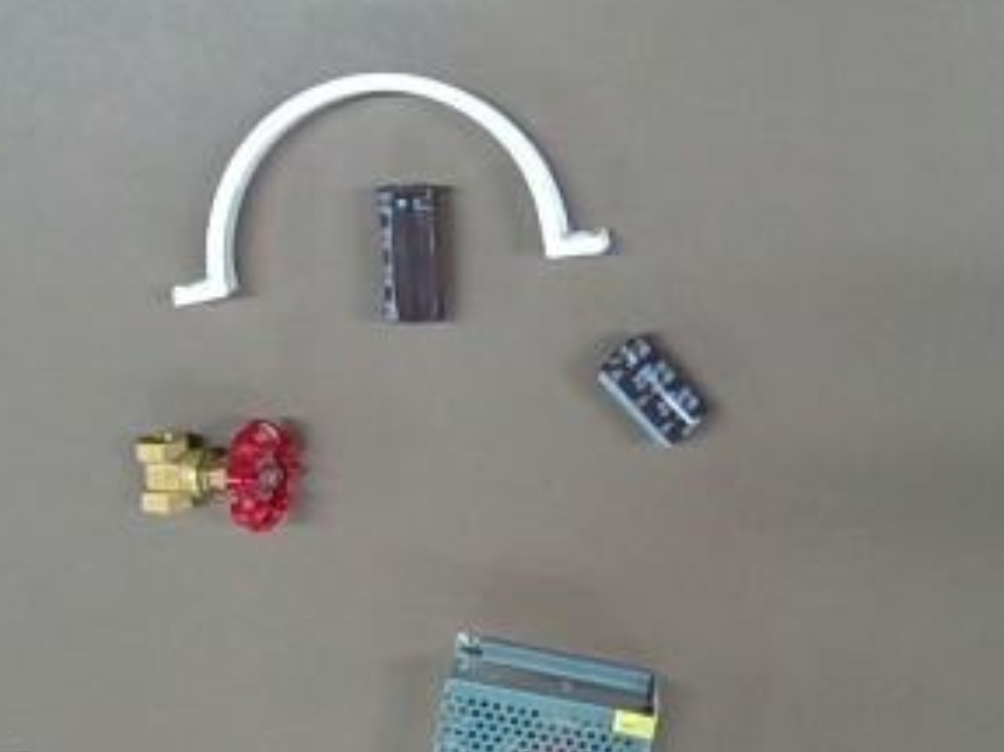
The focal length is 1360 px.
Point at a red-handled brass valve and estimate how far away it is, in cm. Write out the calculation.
Position in the image: (257, 466)
Opposite edges: (145, 475), (295, 475)
Size in pixels = 295 - 145 = 150 px
True size ≈ 7.1 cm
Depth = focal length × true size / size in pixels = 1360 × 7.1 / 150 = 64.4 cm
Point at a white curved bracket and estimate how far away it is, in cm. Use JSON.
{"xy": [561, 243], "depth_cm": 60.3}
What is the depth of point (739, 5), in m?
0.61
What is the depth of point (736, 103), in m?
0.61
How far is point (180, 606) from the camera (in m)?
0.67
